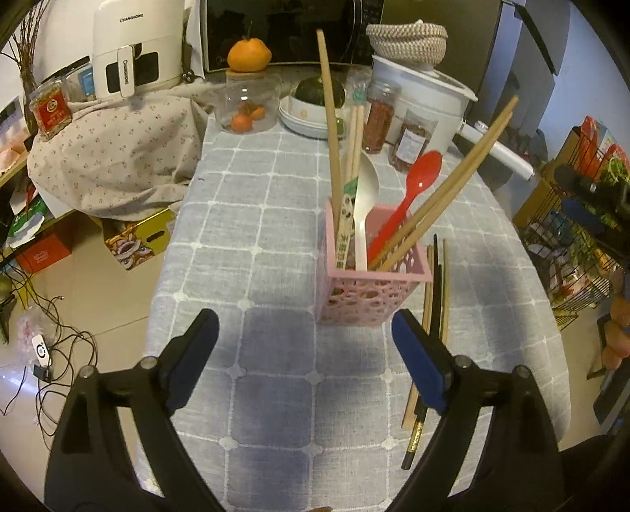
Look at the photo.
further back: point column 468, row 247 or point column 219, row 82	Point column 219, row 82.
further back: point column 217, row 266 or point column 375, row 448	Point column 217, row 266.
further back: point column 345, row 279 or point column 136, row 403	Point column 345, row 279.
